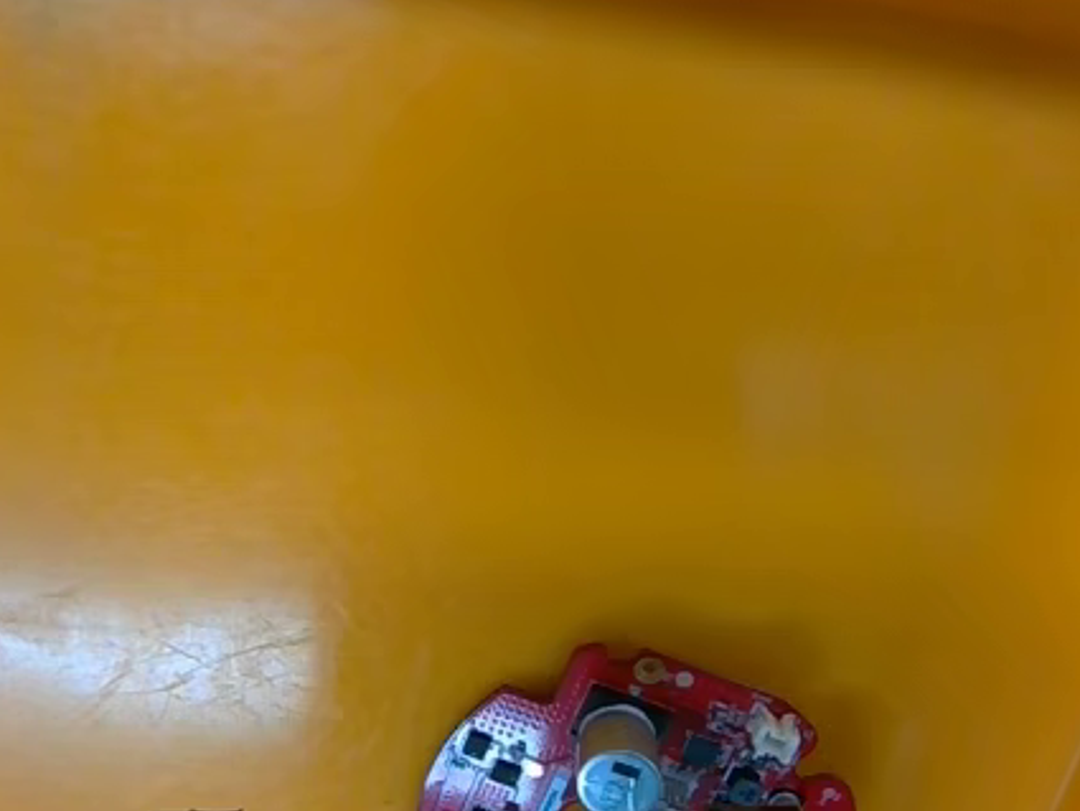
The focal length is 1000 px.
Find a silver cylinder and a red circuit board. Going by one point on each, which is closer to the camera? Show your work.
Silver cylinder: pixel (618, 758), depth ≈ 18.3 cm
Red circuit board: pixel (506, 786), depth ≈ 20.5 cm
Depths: 18.3 < 20.5
Closer: silver cylinder
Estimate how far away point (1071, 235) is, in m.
0.176
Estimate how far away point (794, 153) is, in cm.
16.7
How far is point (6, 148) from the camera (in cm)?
15.9
